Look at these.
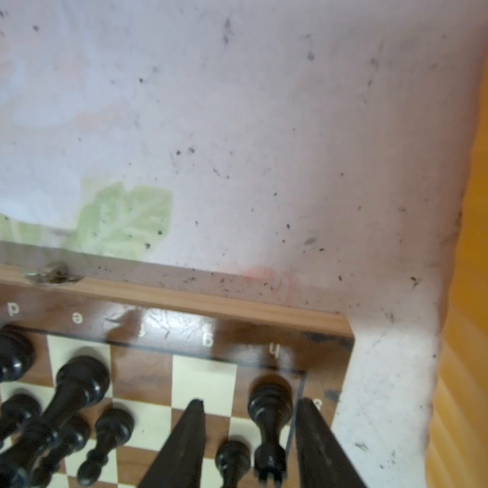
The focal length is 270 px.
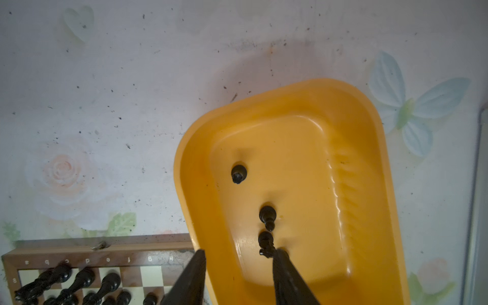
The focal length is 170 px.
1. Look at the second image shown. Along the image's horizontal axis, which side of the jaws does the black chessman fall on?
Left.
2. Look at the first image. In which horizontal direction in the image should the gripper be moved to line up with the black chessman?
Left.
